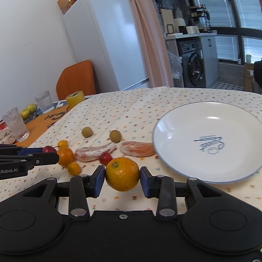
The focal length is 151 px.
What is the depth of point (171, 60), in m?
1.30
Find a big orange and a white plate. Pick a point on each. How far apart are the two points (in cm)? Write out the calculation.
Big orange: pixel (122, 173), depth ≈ 13.0 cm
White plate: pixel (243, 167), depth ≈ 15.8 cm
Offset in the image plane ≈ 17.3 cm
Depth offset = 15.8 − 13.0 = 2.8 cm
Distance = √(offset in the image plane² + depth offset²) = √(17.3² + 2.8²) = 17.5 cm
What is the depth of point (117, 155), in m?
0.28
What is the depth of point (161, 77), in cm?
120.2
